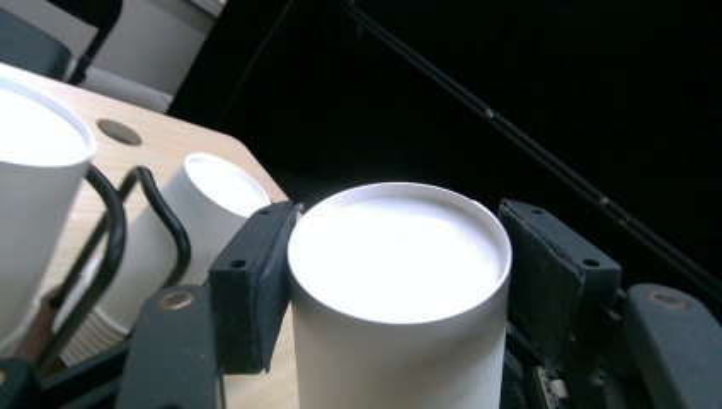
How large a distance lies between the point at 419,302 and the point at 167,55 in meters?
1.810

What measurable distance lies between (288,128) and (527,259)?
4.892ft

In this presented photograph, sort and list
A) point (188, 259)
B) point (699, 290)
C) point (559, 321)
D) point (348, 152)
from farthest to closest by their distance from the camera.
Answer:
point (348, 152) → point (699, 290) → point (188, 259) → point (559, 321)

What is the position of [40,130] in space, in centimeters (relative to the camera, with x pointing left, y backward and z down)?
(11.1, -12.7, -2.6)

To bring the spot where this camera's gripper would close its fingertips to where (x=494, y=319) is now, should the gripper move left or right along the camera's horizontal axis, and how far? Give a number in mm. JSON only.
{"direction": "right", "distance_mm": 19}

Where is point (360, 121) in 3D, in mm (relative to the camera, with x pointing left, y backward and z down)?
(6, -1353, -303)

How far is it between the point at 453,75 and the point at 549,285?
3.896 feet

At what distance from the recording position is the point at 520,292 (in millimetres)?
90

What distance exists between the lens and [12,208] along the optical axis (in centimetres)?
11.6

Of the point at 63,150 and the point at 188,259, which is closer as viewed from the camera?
the point at 63,150

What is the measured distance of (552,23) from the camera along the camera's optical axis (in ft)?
3.343

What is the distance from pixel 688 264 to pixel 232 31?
60.86 inches

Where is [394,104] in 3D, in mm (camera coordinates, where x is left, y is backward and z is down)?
(-112, -1289, -348)

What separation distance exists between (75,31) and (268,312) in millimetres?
1686

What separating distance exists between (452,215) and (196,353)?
70 millimetres

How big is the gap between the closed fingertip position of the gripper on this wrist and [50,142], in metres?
0.120

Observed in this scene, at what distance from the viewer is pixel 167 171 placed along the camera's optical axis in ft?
1.478

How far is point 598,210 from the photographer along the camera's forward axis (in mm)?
954

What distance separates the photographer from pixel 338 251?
91 mm

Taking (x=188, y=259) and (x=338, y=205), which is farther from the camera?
(x=188, y=259)

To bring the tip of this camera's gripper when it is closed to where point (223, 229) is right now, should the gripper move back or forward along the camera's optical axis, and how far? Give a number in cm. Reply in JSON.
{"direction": "forward", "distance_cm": 7.6}

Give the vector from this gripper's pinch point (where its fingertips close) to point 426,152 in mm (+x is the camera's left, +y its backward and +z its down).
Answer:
(-203, -1107, -180)

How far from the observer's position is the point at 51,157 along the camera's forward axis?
0.120 metres

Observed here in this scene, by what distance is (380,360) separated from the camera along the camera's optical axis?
7.4 centimetres

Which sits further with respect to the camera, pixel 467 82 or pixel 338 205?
pixel 467 82

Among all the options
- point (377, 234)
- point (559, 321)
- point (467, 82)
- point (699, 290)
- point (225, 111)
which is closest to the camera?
point (559, 321)

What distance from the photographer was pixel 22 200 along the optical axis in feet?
0.382
